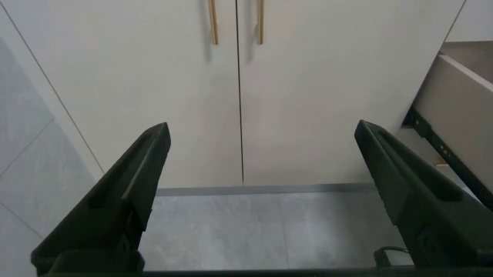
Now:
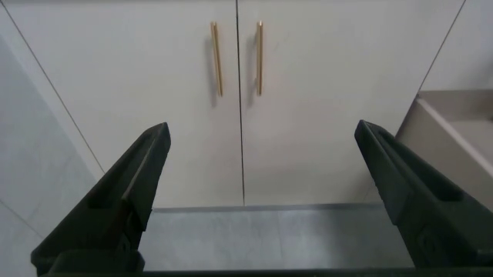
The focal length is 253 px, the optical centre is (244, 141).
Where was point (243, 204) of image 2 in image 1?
[243, 184]
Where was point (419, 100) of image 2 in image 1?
[442, 56]
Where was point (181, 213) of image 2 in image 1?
[175, 196]
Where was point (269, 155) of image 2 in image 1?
[271, 124]
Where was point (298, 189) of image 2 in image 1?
[303, 166]
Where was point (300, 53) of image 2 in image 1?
out of view
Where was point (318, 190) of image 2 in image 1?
[324, 167]
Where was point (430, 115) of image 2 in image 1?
[456, 70]
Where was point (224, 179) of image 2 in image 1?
[221, 154]
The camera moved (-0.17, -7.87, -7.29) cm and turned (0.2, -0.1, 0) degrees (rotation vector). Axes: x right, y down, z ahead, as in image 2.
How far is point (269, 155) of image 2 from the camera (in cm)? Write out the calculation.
In image 1: (271, 124)
Lens distortion: small
Corrected for the turn = (271, 124) rotated by (-0.2, 0.1, 0) degrees = (271, 125)
Parallax in y = 125 - 155 = -30 px
Pixels from centre = 125 - 141 = -16 px
Depth = (focal length · move down - pixels from centre · move ahead) / parallax = (253 · (-7.87) - (-16) · (-7.29)) / (-30) = (-1991.11 - 116.64) / (-30) = -2107.75 / (-30) = 70.3 cm
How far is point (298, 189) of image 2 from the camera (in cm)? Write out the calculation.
In image 1: (303, 166)
Lens distortion: small
Corrected for the turn = (303, 166) rotated by (-0.2, 0.1, 0) degrees = (303, 167)
Parallax in y = 167 - 189 = -22 px
Pixels from centre = 167 - 141 = 26 px
Depth = (focal length · move down - pixels from centre · move ahead) / parallax = (253 · (-7.87) - 26 · (-7.29)) / (-22) = (-1991.11 - (-189.54)) / (-22) = -1801.57 / (-22) = 81.9 cm
